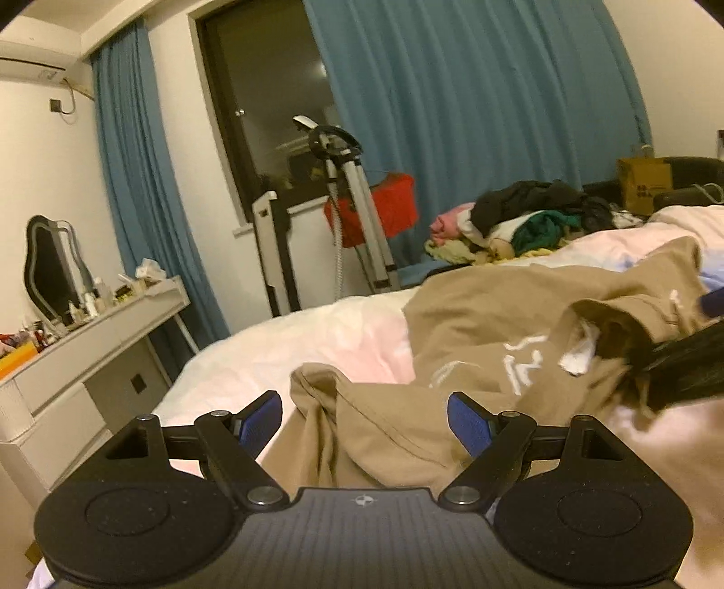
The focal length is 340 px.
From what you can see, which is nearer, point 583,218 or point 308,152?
point 583,218

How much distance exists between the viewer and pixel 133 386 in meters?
1.413

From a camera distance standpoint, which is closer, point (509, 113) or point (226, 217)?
point (509, 113)

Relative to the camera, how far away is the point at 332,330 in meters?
0.459

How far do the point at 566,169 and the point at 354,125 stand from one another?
3.431 ft

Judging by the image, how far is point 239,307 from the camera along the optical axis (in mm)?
1758

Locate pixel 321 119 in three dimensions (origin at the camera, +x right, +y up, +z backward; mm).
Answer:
(-258, 988, -1548)

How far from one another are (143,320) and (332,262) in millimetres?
931

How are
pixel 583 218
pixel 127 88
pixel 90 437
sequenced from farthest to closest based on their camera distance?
pixel 127 88, pixel 583 218, pixel 90 437

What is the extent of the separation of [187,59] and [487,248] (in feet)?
6.249

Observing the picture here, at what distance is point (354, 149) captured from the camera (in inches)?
45.08

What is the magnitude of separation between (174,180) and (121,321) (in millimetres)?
847

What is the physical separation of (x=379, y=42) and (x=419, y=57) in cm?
20.5

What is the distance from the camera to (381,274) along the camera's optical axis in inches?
41.84

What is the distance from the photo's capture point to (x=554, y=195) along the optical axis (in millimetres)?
1058

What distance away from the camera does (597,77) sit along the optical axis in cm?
119.4

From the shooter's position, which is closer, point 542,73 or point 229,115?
point 542,73

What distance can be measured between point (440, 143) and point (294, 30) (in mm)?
1075

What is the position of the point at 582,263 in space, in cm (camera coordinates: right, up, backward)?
(31.6, 7.4, -43.9)

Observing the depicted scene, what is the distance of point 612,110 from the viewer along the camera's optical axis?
125.2 cm

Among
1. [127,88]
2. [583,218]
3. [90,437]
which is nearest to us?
[90,437]

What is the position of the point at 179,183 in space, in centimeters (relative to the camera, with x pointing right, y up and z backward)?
(-104.2, 70.2, -155.5)

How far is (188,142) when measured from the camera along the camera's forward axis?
4.890 ft
